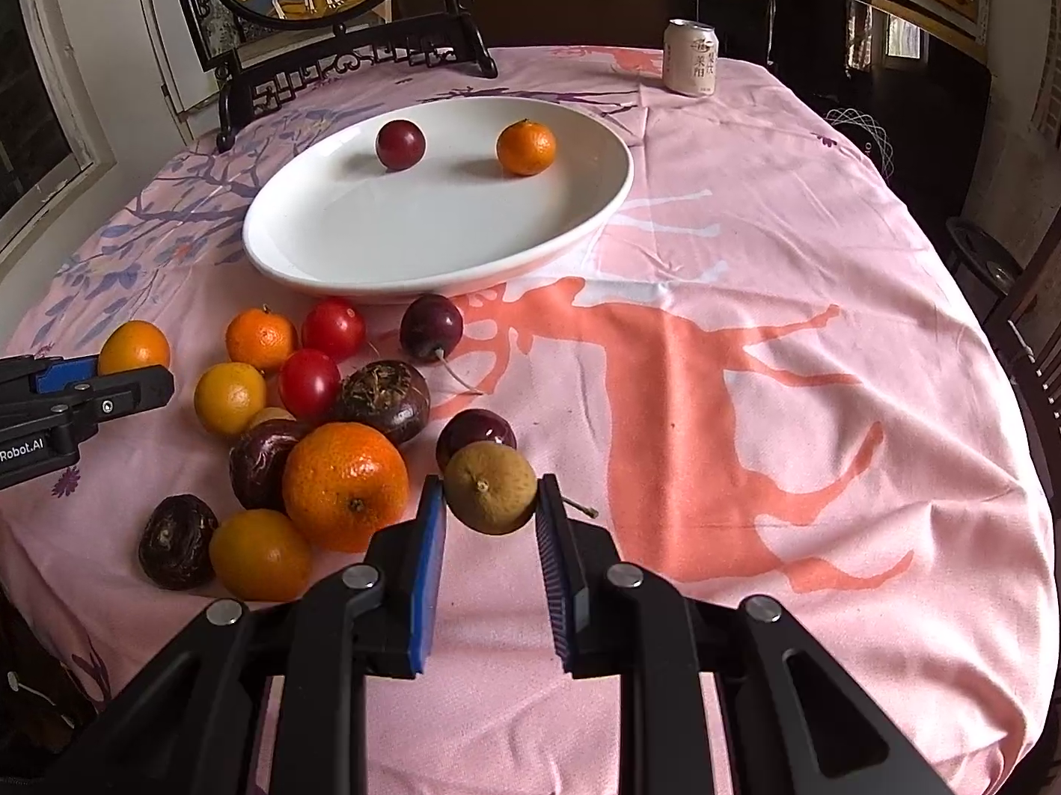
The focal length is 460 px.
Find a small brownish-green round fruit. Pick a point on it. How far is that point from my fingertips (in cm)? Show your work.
Where the fingertips would meet: pixel (497, 499), depth ≈ 12.9 cm
Small brownish-green round fruit: pixel (489, 480), depth ≈ 10.9 cm
Forward = object depth - fingertip depth = 10.9 - 12.9 = -2.0 cm
Right of the fingertips ≈ -0.2 cm
Down from the fingertips ≈ -1.1 cm
Straight-line distance = √(forward² + right² + down²) = √((-2.0)² + (-0.2)² + (-1.1)²) = 2.3 cm
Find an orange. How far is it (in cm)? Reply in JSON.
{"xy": [343, 473], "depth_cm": 14.0}
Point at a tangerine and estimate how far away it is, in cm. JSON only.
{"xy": [527, 146], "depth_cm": 27.7}
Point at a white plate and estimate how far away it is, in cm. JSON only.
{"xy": [340, 223], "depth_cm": 28.7}
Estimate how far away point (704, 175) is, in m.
0.295
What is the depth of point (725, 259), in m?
0.234
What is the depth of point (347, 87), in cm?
55.7
